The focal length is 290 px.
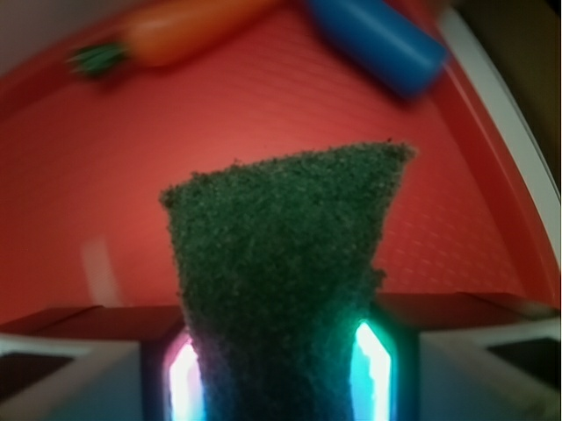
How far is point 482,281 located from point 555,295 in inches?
1.74

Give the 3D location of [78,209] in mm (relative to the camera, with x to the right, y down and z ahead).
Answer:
(-113, -3, 168)

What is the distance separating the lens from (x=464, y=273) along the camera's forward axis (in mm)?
169

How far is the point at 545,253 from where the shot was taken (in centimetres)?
15.6

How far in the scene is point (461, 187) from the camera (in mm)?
174

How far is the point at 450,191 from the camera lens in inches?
6.84

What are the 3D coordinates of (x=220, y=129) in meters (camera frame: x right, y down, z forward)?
(-0.028, -0.051, 0.174)

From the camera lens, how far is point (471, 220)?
0.172 metres

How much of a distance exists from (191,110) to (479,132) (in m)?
0.174

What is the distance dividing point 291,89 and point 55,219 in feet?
0.536

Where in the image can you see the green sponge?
(286, 271)

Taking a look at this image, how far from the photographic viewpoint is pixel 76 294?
163 mm

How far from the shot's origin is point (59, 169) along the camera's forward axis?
170mm

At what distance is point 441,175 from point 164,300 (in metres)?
0.182

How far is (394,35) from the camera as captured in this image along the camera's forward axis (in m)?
0.156
